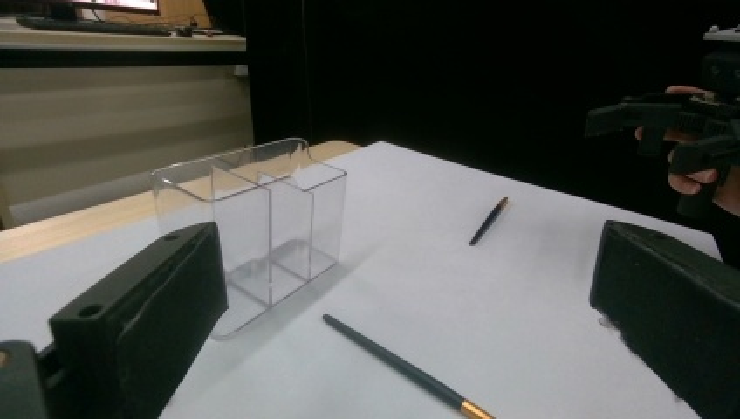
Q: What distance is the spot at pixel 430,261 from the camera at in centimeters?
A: 35.8
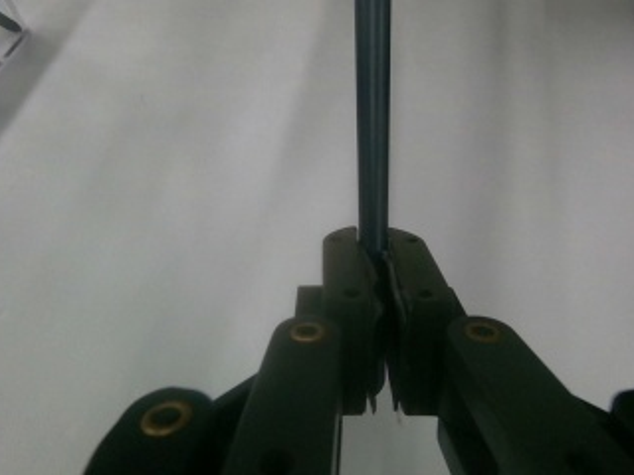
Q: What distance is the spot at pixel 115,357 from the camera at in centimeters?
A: 15.0
